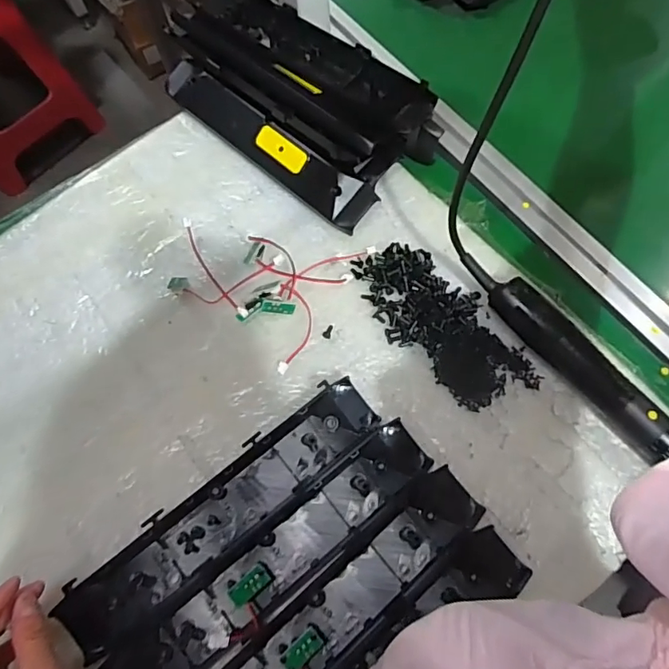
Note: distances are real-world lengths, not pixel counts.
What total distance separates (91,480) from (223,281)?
8.03 inches

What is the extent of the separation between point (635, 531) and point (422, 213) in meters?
0.368

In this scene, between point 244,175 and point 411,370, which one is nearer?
point 411,370

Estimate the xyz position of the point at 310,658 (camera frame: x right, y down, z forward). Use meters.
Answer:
(-0.017, 0.226, 0.360)

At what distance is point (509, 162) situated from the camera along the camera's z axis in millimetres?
533

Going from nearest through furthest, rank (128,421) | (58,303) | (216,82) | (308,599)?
1. (308,599)
2. (128,421)
3. (58,303)
4. (216,82)

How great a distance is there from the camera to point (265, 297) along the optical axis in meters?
0.472

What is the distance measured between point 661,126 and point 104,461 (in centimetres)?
64.6

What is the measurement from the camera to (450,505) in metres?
0.405

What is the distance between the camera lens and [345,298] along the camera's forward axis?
478 millimetres

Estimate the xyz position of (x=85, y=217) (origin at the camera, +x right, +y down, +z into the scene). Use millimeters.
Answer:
(-256, -120, 530)

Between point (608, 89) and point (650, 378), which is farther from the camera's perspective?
point (608, 89)

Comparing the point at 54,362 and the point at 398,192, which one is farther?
the point at 398,192

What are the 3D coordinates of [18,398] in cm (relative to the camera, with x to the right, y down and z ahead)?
(-27.7, 5.6, 45.2)

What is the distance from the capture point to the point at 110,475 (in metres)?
0.426

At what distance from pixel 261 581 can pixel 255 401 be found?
142 mm

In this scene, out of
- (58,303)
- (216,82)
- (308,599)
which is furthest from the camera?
(216,82)

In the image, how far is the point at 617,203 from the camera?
52.5cm

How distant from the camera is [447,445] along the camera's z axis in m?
0.430

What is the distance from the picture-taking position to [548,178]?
1.768ft

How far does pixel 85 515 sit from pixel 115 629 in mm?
88

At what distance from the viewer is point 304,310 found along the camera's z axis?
474 mm

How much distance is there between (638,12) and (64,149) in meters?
1.524
